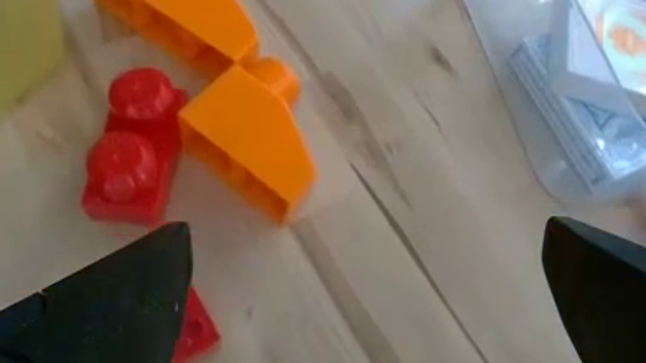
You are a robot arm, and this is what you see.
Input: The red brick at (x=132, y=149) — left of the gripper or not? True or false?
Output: true
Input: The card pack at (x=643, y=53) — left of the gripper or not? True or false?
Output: false
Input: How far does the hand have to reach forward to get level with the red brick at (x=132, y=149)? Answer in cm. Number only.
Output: 10.5
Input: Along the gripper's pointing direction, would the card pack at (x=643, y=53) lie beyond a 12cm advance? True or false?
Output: true
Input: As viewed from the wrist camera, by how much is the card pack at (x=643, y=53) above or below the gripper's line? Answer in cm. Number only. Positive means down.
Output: -0.9
